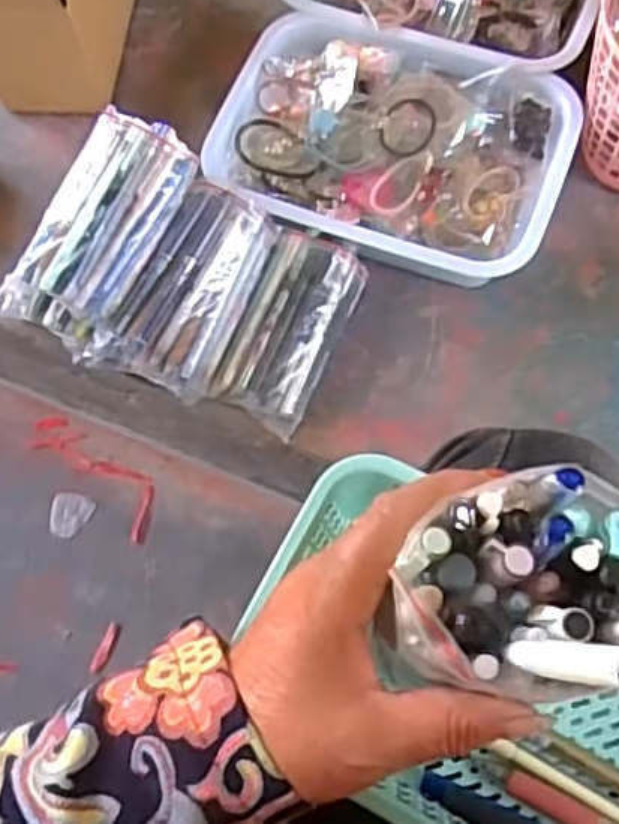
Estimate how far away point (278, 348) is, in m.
0.675
